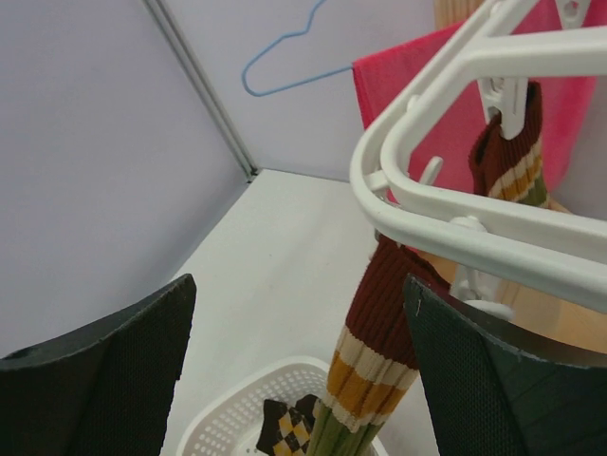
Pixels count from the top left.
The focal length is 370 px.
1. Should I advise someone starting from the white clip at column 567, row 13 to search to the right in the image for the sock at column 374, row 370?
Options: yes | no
no
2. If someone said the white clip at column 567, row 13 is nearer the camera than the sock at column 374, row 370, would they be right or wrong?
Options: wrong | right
wrong
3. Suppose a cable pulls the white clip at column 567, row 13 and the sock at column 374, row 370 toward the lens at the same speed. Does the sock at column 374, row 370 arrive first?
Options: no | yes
yes
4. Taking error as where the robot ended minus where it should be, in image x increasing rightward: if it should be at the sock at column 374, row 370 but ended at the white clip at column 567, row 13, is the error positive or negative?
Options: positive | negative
positive
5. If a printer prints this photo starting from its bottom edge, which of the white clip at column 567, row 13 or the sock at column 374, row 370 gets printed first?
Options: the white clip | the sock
the sock
